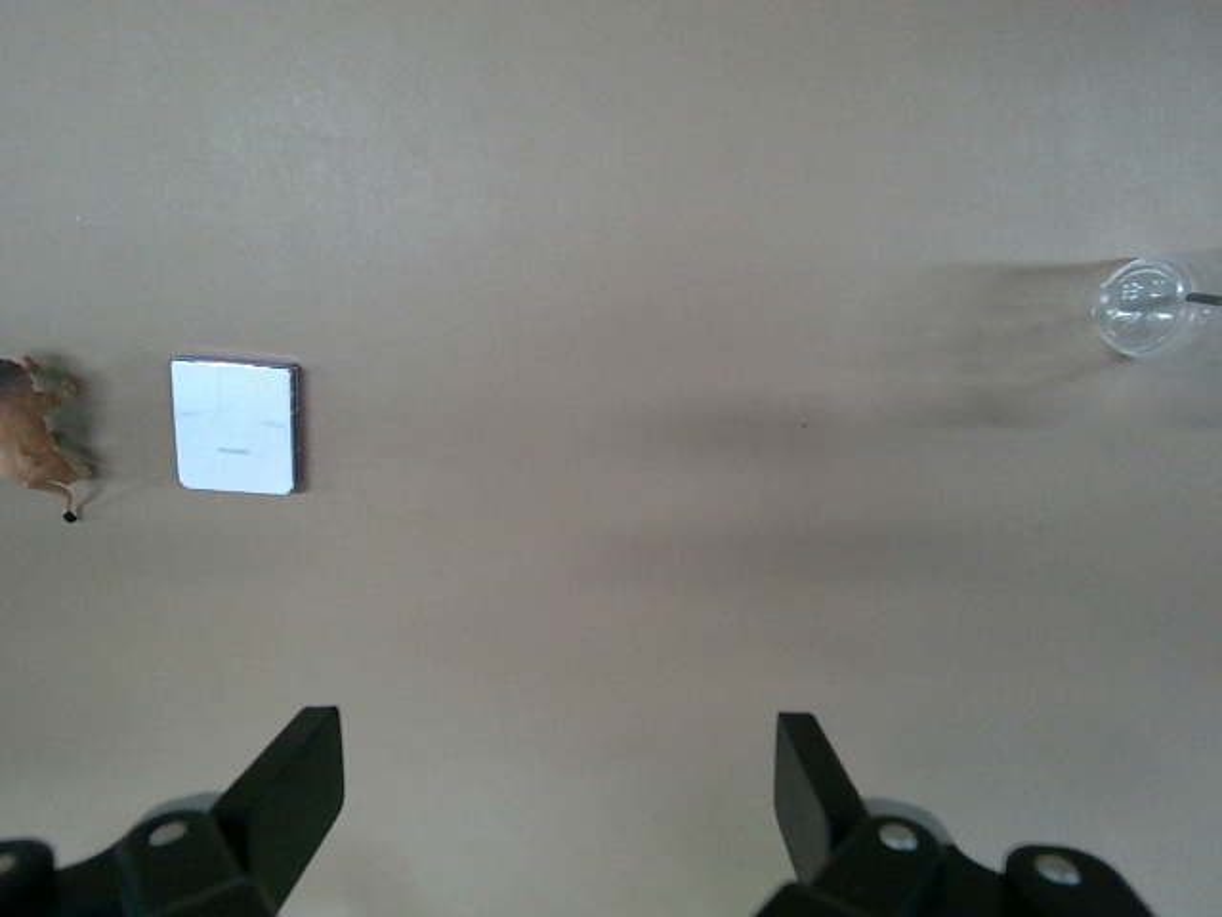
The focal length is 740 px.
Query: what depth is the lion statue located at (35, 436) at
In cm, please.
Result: Approximately 45.6 centimeters.
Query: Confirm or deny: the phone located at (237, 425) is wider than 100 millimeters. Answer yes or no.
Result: no
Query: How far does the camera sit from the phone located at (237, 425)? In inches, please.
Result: 18.6 inches.
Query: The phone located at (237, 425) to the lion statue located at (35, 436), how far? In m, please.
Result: I get 0.121 meters.
